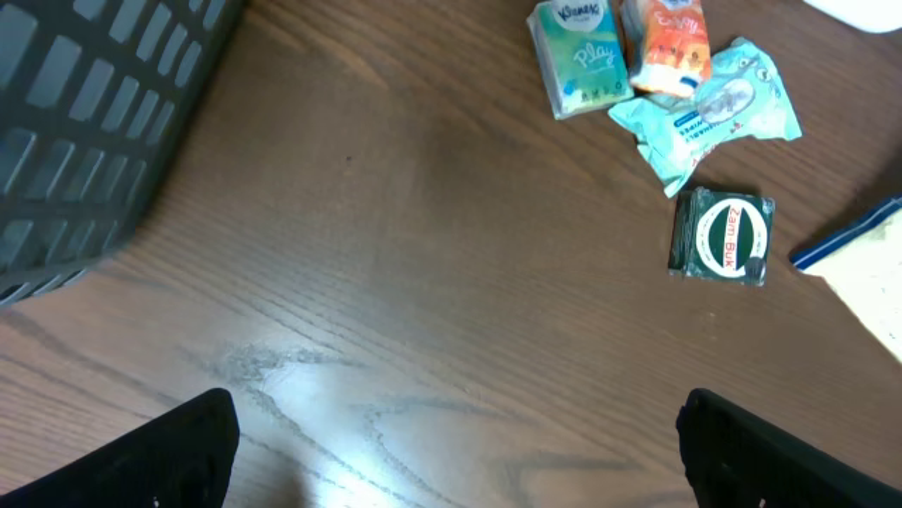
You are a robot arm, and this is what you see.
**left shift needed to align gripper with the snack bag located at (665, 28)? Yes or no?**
No

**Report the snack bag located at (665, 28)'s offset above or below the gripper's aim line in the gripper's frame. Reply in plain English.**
7.4 cm up.

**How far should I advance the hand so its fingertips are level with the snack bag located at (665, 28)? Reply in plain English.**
Around 25.2 cm to go.

